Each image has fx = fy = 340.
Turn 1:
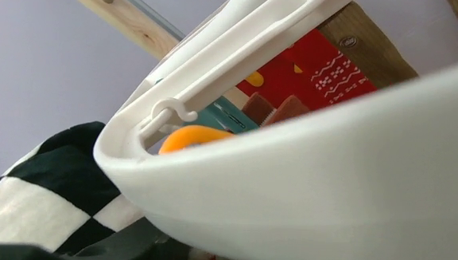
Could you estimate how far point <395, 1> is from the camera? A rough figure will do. about 18 in
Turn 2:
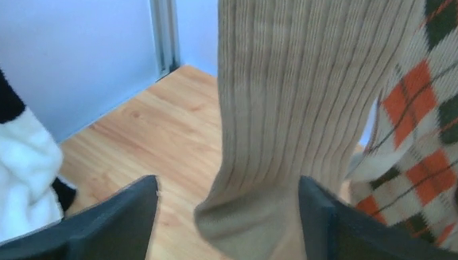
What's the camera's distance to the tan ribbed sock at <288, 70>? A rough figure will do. about 5 in
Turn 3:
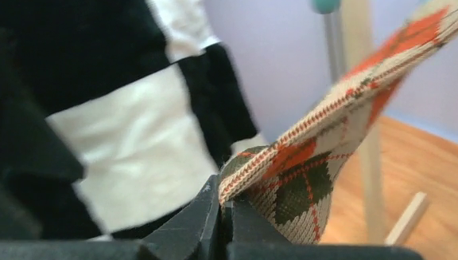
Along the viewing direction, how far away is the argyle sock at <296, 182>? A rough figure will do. about 5 in
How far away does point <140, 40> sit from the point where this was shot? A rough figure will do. about 14 in
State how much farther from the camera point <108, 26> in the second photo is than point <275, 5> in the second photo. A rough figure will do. about 16 in
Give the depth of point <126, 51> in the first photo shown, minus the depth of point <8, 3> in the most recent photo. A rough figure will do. 15 in
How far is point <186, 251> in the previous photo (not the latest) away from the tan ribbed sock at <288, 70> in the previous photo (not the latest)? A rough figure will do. about 11 in
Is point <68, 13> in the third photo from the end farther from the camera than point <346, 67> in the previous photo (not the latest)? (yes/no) yes
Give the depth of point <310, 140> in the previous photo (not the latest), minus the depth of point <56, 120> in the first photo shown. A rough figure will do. -18 in
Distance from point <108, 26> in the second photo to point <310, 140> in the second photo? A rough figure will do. about 18 in
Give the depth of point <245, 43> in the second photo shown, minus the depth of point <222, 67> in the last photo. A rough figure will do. -14 in
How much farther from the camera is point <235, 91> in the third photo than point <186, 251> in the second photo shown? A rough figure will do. 5 in
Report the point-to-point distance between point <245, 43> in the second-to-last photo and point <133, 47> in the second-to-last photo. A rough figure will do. about 20 in
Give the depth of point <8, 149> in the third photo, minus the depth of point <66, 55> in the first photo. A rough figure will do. -14 in
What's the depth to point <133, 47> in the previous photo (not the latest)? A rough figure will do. about 22 in
